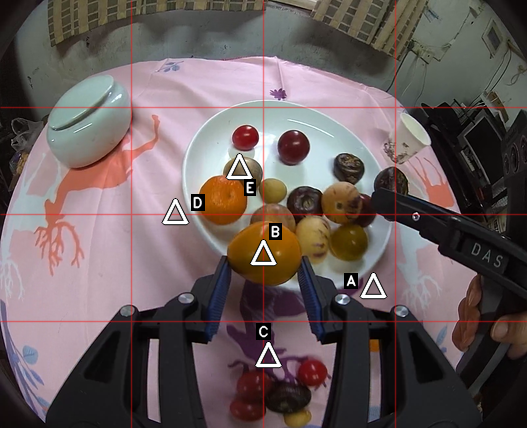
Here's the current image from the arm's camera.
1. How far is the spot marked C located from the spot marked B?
12.7 cm
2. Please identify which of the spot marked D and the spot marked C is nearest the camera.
the spot marked C
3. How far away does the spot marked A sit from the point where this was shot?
20.7 cm
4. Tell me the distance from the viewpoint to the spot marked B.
10.2 cm
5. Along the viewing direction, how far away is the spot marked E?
19.9 cm
